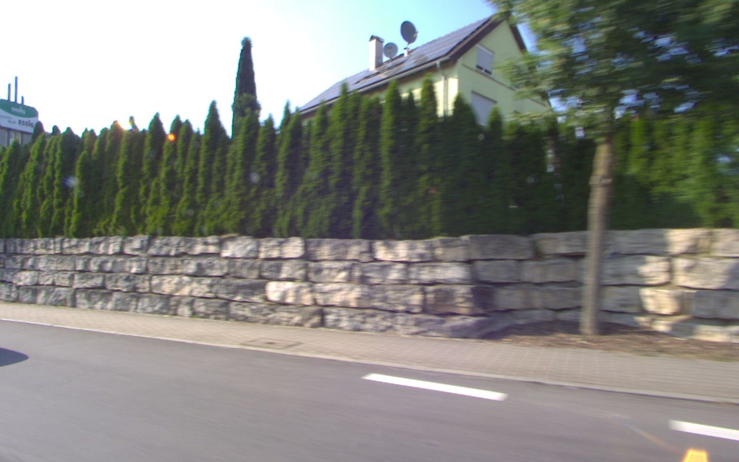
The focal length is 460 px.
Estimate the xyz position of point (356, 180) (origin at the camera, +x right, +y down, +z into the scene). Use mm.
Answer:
(-280, -1019, 9754)

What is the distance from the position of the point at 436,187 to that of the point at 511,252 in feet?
6.16

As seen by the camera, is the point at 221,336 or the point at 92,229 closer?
the point at 221,336

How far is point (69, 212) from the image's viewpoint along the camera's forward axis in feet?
44.4

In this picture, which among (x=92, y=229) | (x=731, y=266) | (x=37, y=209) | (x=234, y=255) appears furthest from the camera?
(x=37, y=209)

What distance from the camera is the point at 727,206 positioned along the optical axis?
794 cm

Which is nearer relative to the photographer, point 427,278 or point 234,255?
point 427,278

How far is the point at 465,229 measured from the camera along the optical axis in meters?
9.06

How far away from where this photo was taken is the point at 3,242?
47.5 ft

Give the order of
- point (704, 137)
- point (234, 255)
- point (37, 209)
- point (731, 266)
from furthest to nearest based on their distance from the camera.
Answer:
point (37, 209) > point (234, 255) > point (704, 137) > point (731, 266)

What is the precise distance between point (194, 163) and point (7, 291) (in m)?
7.49

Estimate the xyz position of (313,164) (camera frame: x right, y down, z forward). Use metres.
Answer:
(-1.24, -1.41, 10.25)

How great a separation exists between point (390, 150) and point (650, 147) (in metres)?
4.93

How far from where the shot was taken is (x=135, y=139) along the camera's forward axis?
1291cm

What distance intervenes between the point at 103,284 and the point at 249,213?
4662 mm

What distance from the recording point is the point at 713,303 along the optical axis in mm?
7271

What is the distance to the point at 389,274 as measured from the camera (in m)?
8.80

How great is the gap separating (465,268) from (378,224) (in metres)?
2.13

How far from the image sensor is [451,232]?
8978mm

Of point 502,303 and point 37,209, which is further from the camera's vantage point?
point 37,209

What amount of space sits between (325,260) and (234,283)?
83.7 inches

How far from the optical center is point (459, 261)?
8.55m

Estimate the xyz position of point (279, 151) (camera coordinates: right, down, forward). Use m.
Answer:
(-2.11, -1.80, 10.83)
